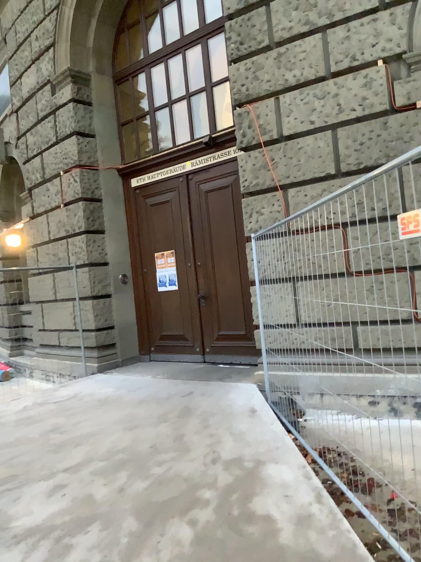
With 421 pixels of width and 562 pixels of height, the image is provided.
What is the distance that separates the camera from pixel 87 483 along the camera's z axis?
3248 mm

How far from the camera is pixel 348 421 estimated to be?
8.69 feet

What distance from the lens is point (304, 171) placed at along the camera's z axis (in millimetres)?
4918

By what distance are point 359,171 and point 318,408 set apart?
8.21ft

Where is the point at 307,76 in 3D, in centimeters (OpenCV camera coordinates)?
(103, -209, 492)

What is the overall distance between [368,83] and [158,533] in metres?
4.30

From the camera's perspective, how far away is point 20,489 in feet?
10.7

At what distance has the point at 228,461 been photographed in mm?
3408

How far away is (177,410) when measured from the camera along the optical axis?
4.66 meters

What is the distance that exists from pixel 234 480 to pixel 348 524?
744mm

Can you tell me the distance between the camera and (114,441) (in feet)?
13.1

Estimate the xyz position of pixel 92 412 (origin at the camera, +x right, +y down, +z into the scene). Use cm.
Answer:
(-121, 142, 481)

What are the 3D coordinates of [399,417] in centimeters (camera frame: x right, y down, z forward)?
(90, 68, 221)

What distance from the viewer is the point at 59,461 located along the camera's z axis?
3.68 m

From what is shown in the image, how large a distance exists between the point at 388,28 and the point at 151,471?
14.8ft

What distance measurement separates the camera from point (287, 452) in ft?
11.3
